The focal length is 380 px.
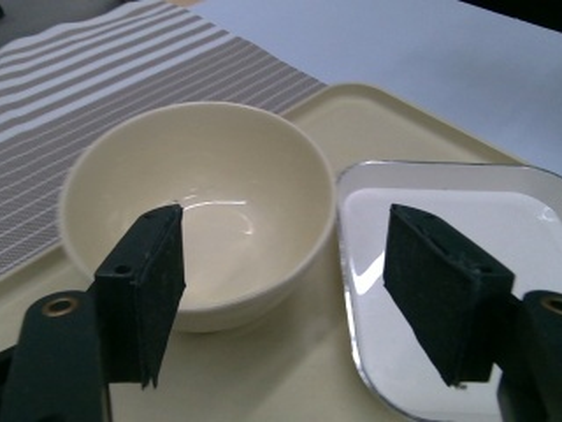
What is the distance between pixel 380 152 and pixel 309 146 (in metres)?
0.11

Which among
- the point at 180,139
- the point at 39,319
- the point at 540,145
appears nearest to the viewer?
the point at 39,319

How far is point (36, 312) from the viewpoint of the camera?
63 mm

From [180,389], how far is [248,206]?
11.0 centimetres

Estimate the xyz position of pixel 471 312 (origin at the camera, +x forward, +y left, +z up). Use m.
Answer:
(0.073, -0.035, -0.019)

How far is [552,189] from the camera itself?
261mm

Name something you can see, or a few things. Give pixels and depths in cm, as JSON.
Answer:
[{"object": "bowl", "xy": [199, 206], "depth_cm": 24.1}, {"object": "plate", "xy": [480, 218], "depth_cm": 25.2}]

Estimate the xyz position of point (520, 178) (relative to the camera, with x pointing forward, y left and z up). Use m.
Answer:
(0.268, -0.159, 0.022)

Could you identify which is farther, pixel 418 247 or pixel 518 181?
pixel 518 181

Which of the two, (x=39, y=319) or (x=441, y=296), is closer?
(x=39, y=319)

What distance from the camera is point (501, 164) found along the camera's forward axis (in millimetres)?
276

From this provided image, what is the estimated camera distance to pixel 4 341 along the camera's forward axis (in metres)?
0.18

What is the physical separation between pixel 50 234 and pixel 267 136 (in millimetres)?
146

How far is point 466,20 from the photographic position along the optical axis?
0.45 metres

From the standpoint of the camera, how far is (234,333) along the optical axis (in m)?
0.19

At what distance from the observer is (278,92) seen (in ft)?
1.10

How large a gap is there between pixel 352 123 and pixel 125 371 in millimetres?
272

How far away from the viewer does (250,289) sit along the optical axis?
20.8cm
